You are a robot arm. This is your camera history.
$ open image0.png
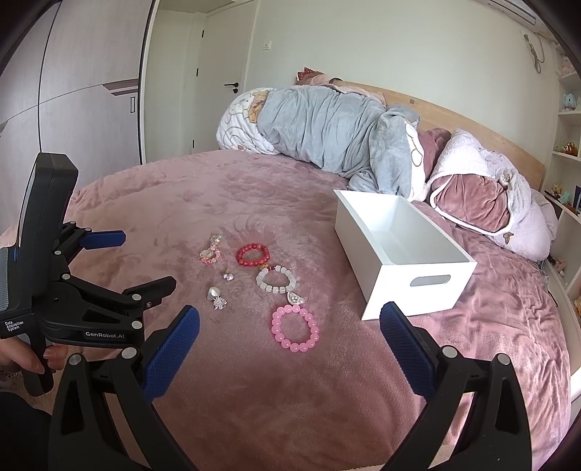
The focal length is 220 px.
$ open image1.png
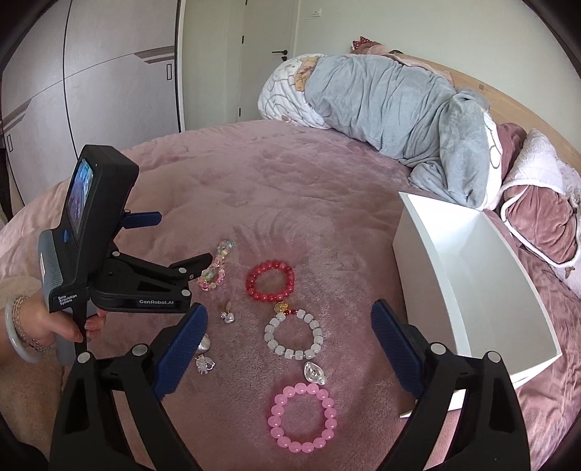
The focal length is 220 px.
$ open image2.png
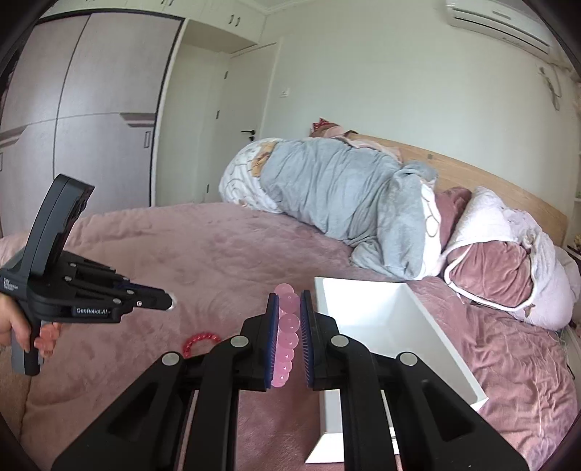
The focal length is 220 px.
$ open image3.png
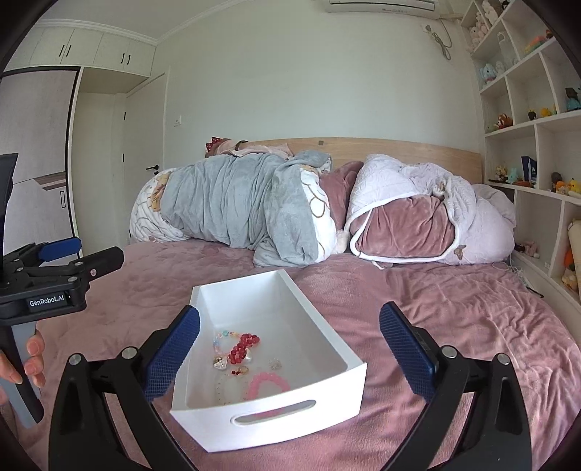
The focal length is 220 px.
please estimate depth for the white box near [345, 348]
20.7 centimetres.
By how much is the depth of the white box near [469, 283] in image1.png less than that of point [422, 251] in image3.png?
39.4 centimetres.
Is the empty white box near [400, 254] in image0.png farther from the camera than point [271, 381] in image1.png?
Yes.
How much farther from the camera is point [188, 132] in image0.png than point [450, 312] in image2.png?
186.2 centimetres.
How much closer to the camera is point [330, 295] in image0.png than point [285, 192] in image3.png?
35.2 centimetres.
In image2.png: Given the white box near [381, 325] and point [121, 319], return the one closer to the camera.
Point [121, 319].
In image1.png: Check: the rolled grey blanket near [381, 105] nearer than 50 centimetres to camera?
No.
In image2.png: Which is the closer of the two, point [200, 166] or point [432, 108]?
Point [432, 108].
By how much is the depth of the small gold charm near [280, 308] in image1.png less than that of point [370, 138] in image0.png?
51.7 centimetres.
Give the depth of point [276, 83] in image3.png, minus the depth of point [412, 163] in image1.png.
60.1 centimetres.
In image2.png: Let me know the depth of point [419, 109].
104.3 centimetres.
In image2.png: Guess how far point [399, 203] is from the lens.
63.1 centimetres.
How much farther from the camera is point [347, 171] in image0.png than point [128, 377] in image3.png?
89.0 centimetres.
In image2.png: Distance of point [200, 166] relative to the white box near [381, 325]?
268.5 centimetres.
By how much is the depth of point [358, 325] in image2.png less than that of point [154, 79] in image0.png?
116.8 centimetres.
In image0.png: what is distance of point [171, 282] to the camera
17.0 centimetres.
